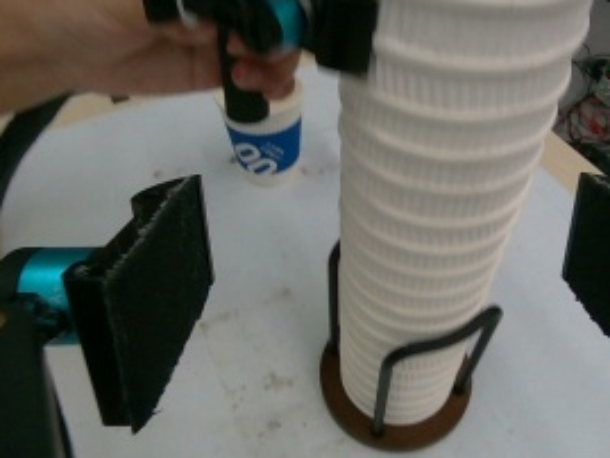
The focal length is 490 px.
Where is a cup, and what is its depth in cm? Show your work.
Pixel: (266, 141)
Endpoints: (231, 140), (301, 130)
Size in the image = sqrt((301 - 231)^2 + (140 - 130)^2) = 71 px
Actual size ≈ 6.4 cm
Depth = focal length * actual size / size in the image = 490 * 6.4 / 71 = 44.2 cm
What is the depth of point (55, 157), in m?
0.512
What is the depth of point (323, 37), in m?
0.140
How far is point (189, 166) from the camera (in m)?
0.505
